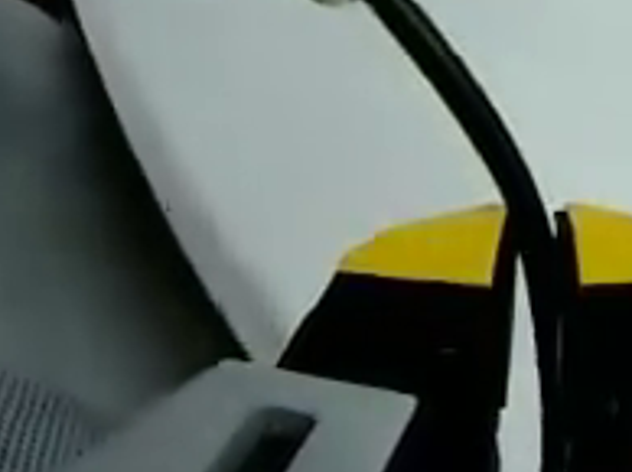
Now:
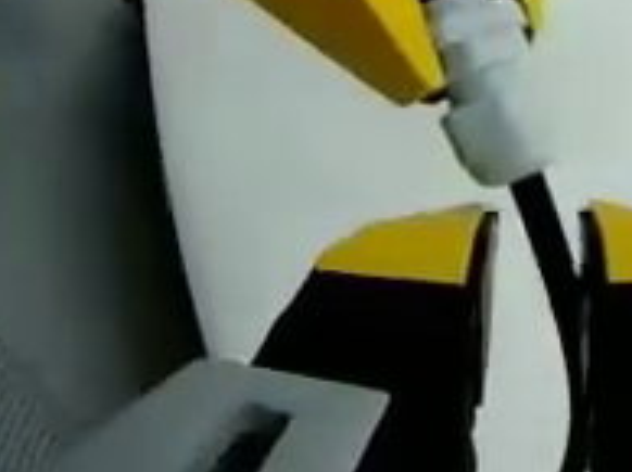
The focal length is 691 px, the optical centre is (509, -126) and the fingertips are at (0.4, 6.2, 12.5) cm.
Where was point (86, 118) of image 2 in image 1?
[62, 150]
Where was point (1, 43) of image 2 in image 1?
out of view
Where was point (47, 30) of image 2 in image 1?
[9, 85]
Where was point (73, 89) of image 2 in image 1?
[47, 132]
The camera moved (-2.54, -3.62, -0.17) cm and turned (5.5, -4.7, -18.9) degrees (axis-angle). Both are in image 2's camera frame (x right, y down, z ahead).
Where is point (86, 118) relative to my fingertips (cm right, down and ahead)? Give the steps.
Match in image 1: (62, 150)
Lens distortion: too large to triangulate
Estimated depth: about 27.0 cm
Right of the camera: about -20.2 cm
Down from the camera: about 11.7 cm
From the fingertips = (right, down, depth) - fingertips = (-20.2, 11.7, 27.0) - (0.4, 6.2, 12.5) = (-20.6, 5.5, 14.5) cm
Would closing now pinch that exact spot? no
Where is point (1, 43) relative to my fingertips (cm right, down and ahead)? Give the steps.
Match in image 1: out of view, so can't triangulate
Estimated depth: about 23.7 cm
Right of the camera: about -22.4 cm
Down from the camera: about 7.5 cm
From the fingertips = (right, down, depth) - fingertips = (-22.4, 7.5, 23.7) - (0.4, 6.2, 12.5) = (-22.8, 1.3, 11.2) cm
Would closing now pinch that exact spot? no
